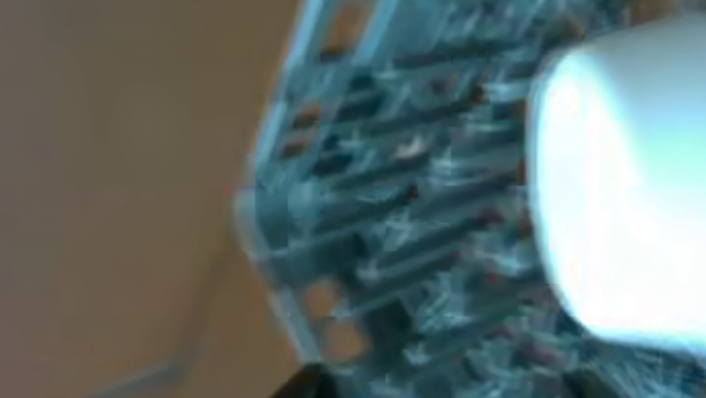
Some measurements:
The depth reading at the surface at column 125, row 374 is 109.8 cm.
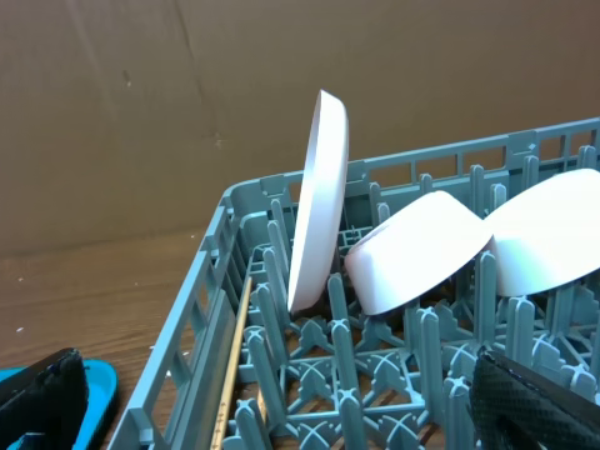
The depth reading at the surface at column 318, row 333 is 34.5 cm.
